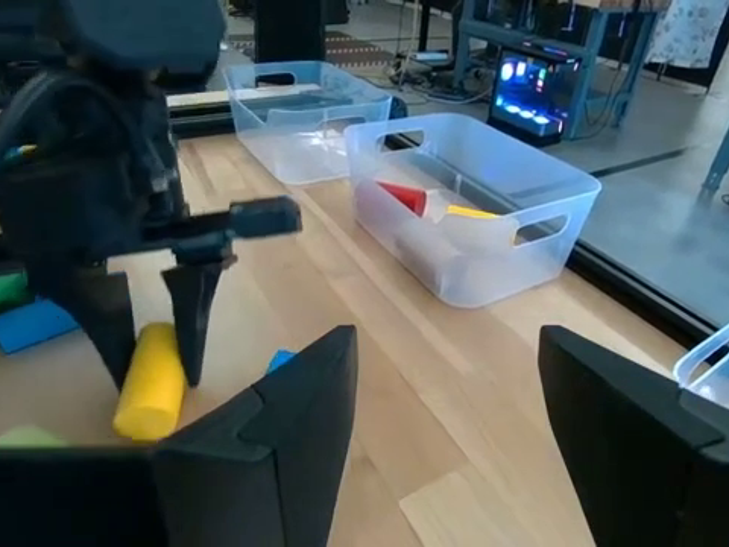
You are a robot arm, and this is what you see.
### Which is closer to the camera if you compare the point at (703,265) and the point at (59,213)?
the point at (59,213)

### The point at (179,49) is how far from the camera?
about 203mm

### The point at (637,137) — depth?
about 3518mm

